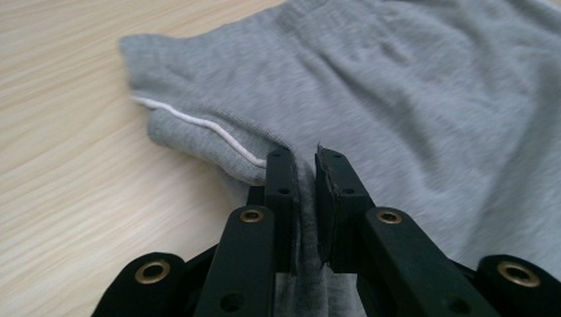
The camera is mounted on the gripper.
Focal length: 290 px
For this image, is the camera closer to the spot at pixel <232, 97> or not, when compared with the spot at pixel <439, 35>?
yes

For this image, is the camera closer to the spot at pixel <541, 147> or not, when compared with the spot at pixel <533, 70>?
yes

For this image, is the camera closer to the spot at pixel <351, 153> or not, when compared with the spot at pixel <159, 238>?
no

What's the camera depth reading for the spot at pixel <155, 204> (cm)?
15.9 centimeters

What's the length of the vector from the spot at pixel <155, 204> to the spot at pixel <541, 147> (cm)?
23.5 centimeters

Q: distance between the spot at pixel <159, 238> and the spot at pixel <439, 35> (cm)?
24.1 centimeters

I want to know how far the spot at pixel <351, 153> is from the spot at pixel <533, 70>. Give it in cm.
16.4 centimeters

